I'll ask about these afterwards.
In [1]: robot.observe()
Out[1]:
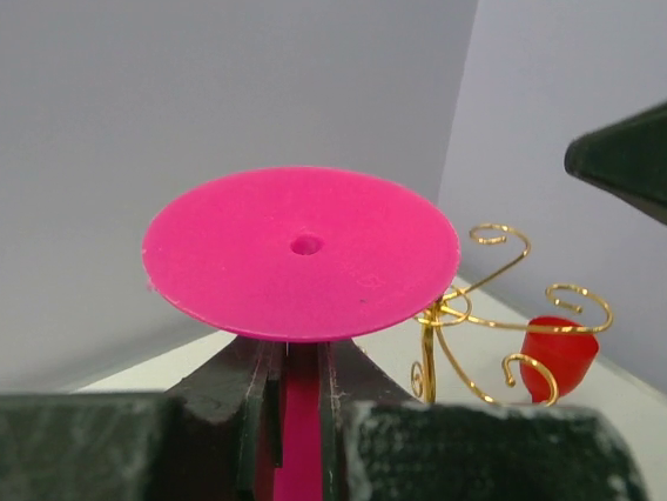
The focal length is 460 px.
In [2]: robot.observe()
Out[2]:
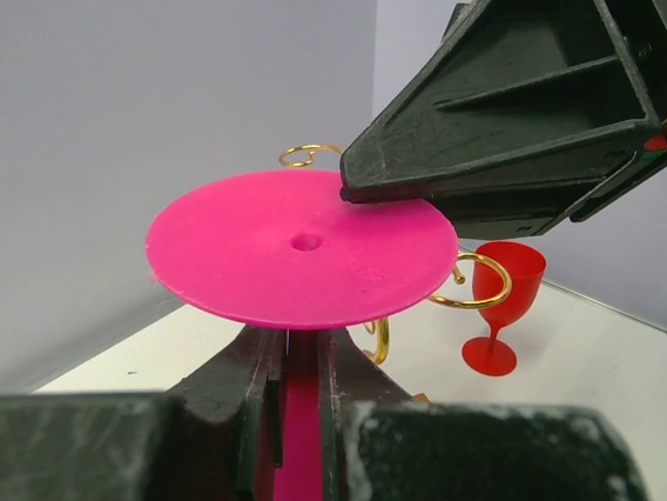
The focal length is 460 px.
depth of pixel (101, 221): 639 millimeters
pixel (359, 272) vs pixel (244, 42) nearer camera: pixel (359, 272)
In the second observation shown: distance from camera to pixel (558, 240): 824 millimeters
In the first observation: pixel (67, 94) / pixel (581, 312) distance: 864 millimeters
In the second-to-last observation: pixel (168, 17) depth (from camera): 544 millimeters
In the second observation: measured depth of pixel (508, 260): 590 millimeters
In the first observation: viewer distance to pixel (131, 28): 524 millimeters
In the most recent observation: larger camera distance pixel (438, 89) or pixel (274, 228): pixel (438, 89)
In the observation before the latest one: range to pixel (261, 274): 101 millimeters
